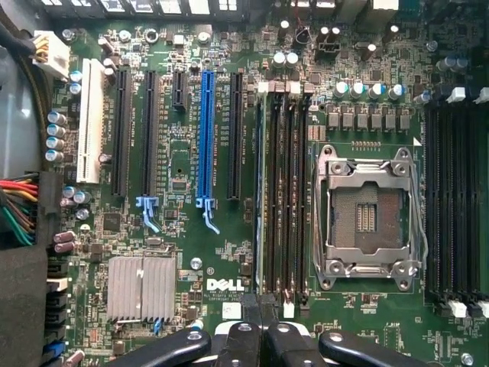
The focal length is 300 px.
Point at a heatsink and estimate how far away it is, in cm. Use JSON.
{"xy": [141, 287], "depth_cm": 20.8}
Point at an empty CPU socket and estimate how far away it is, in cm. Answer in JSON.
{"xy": [366, 210], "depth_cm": 21.7}
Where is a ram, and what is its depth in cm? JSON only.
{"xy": [260, 191], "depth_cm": 20.5}
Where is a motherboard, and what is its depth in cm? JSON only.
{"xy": [183, 177], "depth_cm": 21.9}
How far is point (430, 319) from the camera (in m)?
0.217
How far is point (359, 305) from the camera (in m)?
0.216
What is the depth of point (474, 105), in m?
0.216
